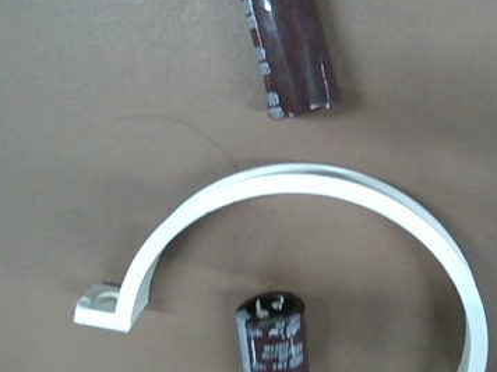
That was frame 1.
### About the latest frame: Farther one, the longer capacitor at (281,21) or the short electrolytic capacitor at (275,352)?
The short electrolytic capacitor.

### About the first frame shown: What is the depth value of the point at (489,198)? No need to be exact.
217 millimetres.

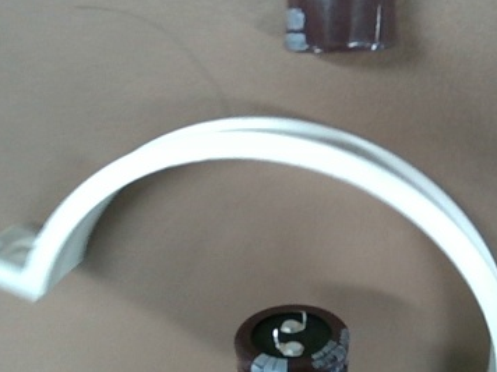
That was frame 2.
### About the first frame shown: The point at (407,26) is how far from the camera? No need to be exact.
207 millimetres.

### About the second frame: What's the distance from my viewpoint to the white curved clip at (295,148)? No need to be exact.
142 millimetres.

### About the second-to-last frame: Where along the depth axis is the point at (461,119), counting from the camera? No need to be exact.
212 millimetres.

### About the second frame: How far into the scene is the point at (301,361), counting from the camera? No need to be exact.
127 millimetres.

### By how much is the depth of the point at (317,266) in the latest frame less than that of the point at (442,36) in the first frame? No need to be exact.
28 millimetres.

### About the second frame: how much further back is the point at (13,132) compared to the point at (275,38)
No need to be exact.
35 millimetres.

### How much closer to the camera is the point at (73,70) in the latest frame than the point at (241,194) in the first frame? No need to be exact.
35 millimetres.

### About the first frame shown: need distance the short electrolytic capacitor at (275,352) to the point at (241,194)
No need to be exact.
69 millimetres.

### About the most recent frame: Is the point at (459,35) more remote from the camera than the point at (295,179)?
Nope.

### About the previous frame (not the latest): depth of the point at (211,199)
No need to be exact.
218 millimetres.

